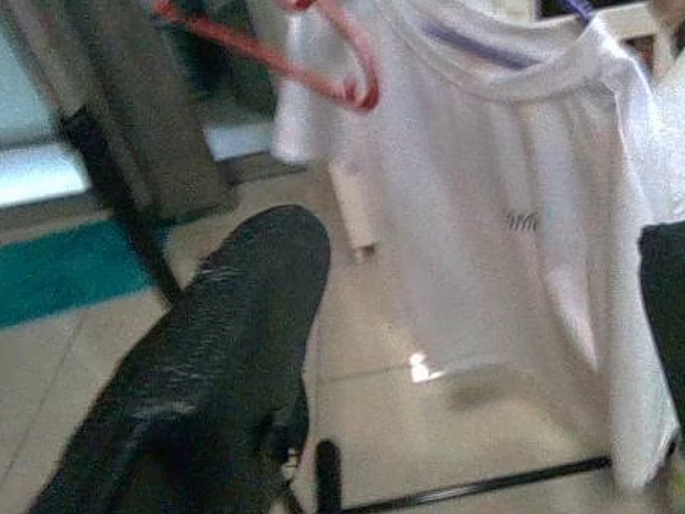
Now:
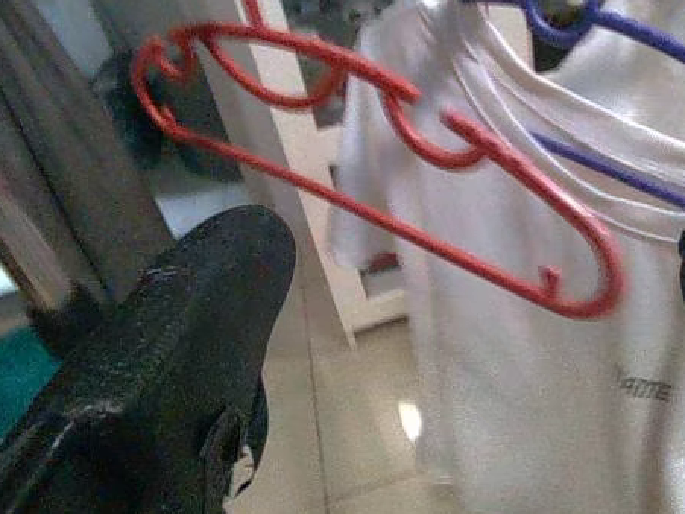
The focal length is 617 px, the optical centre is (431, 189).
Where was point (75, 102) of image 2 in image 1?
[132, 23]
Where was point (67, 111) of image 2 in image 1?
[125, 31]
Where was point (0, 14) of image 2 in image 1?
out of view
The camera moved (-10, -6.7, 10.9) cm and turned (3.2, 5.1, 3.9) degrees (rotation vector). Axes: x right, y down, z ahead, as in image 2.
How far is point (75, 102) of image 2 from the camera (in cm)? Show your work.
In image 1: (132, 23)
Lens distortion: small
Corrected for the turn = (132, 23) rotated by (-3.2, -5.1, -3.9) degrees = (55, 75)
Disparity in y = 75 - 102 = -27 px
Pixels from centre = 75 - 189 = -114 px
Depth = (focal length × move down - pixels from centre × move ahead) / disparity = (617 × (-6.7) - (-114) × 10.9) / (-27) = (-4133.9 - (-1242.6)) / (-27) = -2891.3 / (-27) = 107.1 cm
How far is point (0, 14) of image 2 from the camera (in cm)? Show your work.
In image 1: out of view, so can't triangulate
Depth by eye ≈ 97.3 cm
